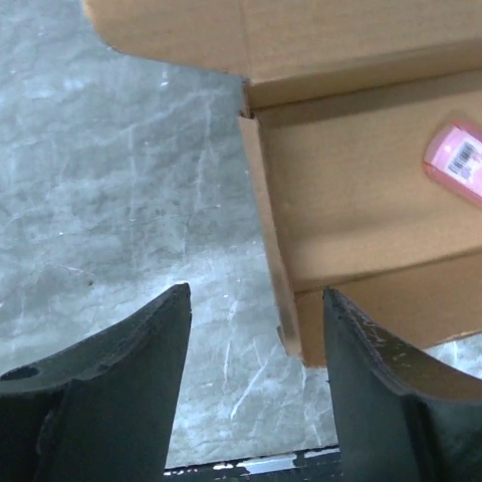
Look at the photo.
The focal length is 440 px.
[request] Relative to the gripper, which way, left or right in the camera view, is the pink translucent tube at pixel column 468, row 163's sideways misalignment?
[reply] right
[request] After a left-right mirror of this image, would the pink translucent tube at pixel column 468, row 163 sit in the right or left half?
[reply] left
